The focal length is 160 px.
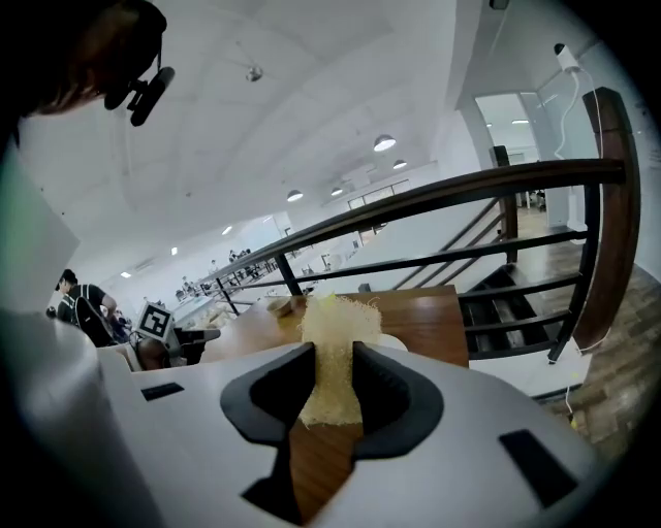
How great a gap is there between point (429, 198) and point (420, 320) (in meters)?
0.351

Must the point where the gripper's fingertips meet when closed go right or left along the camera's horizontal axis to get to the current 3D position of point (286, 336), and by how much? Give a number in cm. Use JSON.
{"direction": "left", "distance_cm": 14.8}

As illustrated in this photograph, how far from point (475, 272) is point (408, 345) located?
2.092 m

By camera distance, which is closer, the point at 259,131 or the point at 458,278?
the point at 458,278

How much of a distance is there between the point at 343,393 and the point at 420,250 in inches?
85.01

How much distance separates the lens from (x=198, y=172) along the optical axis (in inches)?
109.84

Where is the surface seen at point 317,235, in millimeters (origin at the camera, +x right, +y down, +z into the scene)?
(-67, -130, 667)

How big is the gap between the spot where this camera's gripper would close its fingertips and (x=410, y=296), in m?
0.419

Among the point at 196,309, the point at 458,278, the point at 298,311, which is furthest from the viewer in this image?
the point at 458,278

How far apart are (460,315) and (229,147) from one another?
4640 mm

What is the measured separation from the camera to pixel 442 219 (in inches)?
65.91

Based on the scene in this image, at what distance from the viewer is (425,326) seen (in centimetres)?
32.0

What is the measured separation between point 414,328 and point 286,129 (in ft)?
15.150

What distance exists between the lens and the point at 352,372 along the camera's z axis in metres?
0.101

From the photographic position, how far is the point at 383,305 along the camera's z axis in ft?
1.505

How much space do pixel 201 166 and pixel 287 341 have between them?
4.561 metres

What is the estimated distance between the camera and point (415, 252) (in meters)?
1.946

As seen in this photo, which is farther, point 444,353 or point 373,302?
point 373,302

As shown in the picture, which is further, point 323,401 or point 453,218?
point 453,218

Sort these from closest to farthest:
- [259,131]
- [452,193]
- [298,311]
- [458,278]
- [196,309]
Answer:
[452,193] < [298,311] < [196,309] < [458,278] < [259,131]

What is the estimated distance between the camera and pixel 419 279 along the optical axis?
201.2 cm

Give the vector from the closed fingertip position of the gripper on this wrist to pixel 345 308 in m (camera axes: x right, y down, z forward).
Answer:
(0.017, -0.018, 0.018)

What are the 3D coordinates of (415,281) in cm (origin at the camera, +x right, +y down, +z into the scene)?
(116.8, 22.0, 205.1)

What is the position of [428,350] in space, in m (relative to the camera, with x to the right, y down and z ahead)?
(0.189, 0.169, 0.261)

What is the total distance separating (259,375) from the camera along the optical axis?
0.058m

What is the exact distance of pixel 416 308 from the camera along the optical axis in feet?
1.266

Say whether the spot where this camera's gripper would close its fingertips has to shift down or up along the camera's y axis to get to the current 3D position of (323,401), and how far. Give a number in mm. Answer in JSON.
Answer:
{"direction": "down", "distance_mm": 55}
